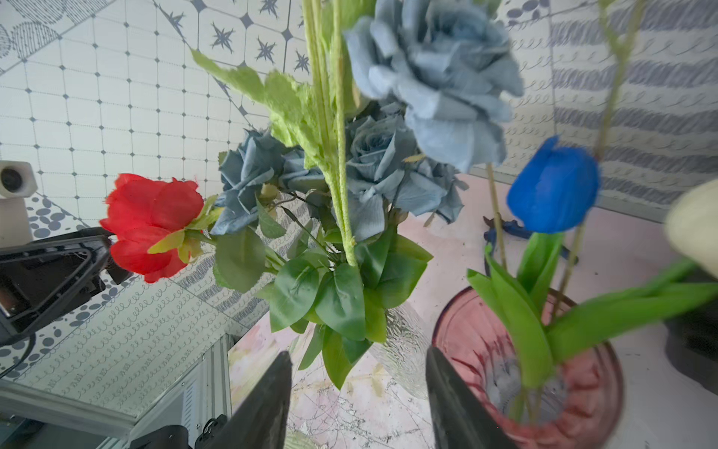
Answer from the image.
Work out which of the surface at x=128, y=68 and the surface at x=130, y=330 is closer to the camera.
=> surface at x=128, y=68
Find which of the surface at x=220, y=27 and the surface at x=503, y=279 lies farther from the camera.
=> surface at x=220, y=27
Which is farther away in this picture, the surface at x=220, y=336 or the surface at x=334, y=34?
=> surface at x=220, y=336
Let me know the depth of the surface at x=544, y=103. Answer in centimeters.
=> 39.4
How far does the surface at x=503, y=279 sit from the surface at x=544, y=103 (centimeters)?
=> 38.4
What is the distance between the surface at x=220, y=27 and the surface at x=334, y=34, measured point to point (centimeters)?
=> 52.0
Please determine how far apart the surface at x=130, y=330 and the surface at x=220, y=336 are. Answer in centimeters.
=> 19.3
